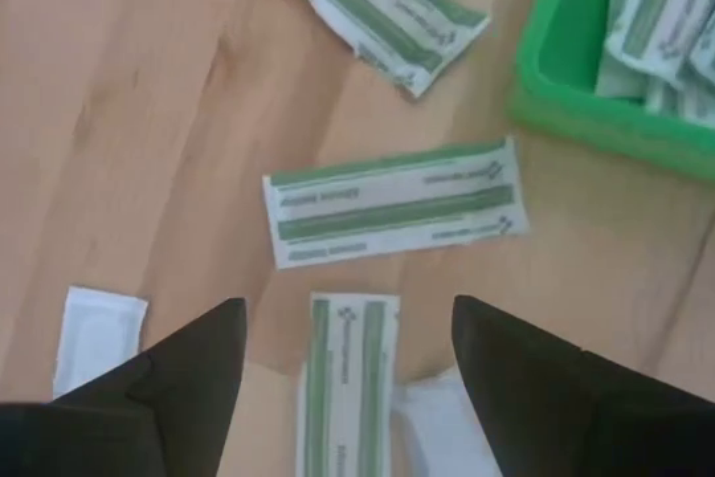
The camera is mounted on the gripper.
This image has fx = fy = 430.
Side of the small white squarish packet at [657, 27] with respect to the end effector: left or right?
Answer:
right
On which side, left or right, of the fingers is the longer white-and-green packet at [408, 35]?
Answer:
right
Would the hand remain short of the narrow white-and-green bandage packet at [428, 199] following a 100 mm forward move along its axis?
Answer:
No.
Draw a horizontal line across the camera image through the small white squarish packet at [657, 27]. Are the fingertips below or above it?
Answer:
Below.
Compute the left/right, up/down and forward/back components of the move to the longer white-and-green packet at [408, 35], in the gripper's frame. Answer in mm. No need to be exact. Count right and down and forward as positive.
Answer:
+23, -71, +73
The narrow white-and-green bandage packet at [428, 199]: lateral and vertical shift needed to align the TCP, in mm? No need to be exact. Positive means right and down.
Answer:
+30, -16
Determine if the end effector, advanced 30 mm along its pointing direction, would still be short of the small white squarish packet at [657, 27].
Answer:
Yes.
